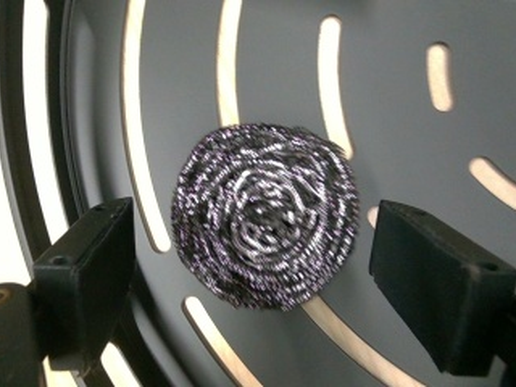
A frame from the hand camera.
Edge to edge, the steel scourer @ (265, 213) spans 2.3 inches.
The distance from the camera to the steel scourer @ (265, 213) is 4.0 inches.
